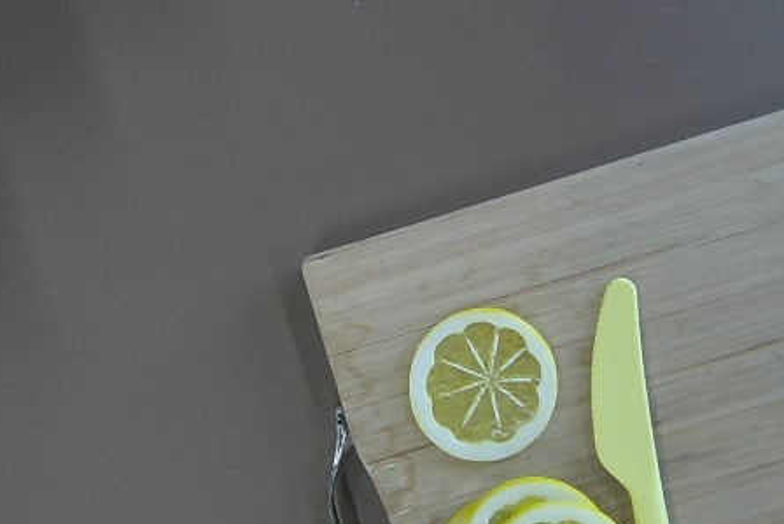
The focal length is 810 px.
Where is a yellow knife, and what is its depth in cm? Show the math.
Position in the image: (622, 410)
Edges: (602, 464), (656, 454)
Size in the image = sqrt((656 - 602)**2 + (464 - 454)**2) = 55 px
Actual size ~ 2.1 cm
Depth = focal length * actual size / size in the image = 810 * 2.1 / 55 = 30.9 cm
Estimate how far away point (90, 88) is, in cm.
34.4
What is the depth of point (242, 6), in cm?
34.5
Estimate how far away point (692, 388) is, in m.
0.320
